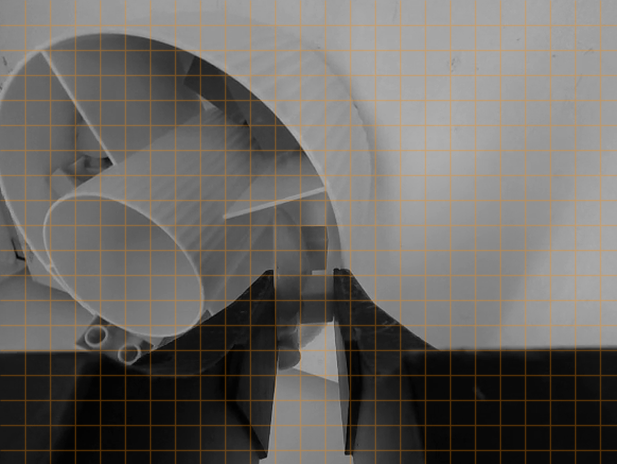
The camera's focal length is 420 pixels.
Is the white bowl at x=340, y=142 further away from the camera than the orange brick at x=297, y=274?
Yes.
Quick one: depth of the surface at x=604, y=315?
About 23.0 centimetres from the camera.
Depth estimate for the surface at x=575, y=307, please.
It's about 23.3 centimetres away.
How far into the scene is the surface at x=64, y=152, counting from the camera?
I'd say 19.2 centimetres.
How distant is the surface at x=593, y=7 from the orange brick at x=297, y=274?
I'd say 16.0 centimetres.
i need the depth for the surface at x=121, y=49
Roughly 16.4 centimetres.
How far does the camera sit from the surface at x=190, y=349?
It's roughly 7.8 centimetres from the lens.
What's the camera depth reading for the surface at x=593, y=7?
Close to 16.1 centimetres.
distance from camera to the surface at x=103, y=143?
Around 16.4 centimetres.
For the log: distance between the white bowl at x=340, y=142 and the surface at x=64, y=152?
It's about 12.9 centimetres.
